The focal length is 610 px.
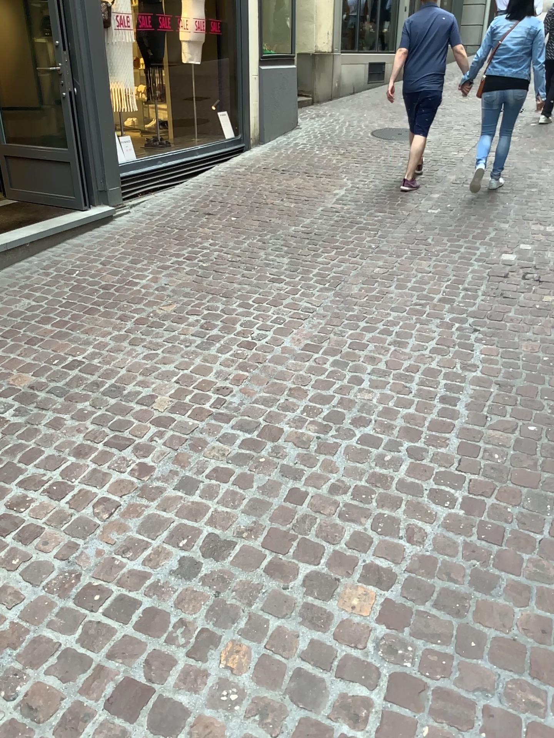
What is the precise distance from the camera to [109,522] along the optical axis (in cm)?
216

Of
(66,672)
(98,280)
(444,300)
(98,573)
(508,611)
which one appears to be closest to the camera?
(66,672)

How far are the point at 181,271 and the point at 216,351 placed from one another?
1.16 m

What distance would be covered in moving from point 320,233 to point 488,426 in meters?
2.61

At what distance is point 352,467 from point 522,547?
26.2 inches

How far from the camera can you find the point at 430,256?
169 inches

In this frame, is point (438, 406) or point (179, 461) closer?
point (179, 461)

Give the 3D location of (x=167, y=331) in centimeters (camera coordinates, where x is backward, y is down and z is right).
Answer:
(-341, -16, -60)

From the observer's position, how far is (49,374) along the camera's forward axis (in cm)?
304

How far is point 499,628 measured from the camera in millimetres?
1729

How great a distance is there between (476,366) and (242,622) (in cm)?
178

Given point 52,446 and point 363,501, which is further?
point 52,446

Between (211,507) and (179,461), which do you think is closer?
(211,507)

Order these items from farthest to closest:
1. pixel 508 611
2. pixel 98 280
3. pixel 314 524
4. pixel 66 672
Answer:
pixel 98 280 → pixel 314 524 → pixel 508 611 → pixel 66 672

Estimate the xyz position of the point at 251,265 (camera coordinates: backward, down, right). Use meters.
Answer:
(-4.24, -0.66, -0.17)

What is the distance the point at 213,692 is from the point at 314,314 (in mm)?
2304

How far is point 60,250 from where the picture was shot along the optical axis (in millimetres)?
4531

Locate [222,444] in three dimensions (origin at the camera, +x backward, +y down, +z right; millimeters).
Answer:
(-2541, 345, -222)

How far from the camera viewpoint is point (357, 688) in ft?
5.24

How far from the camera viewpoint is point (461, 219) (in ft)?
16.2

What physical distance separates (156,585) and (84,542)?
1.11 ft

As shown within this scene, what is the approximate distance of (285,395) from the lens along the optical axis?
2.83 m

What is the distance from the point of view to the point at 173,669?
1654 millimetres
